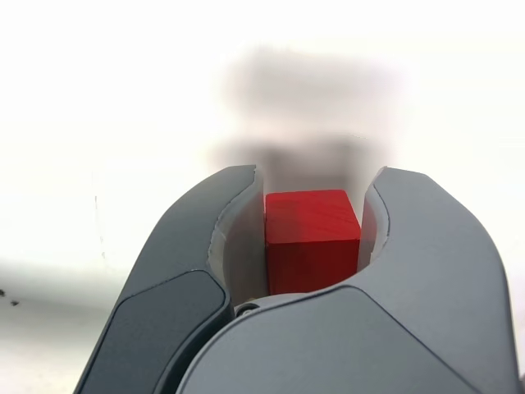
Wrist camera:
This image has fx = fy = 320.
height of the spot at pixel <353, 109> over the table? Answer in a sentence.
Measured up from the table, the spot at pixel <353, 109> is at 0.0 centimetres.

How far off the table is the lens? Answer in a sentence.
The lens's height over the table is 18.3 centimetres.

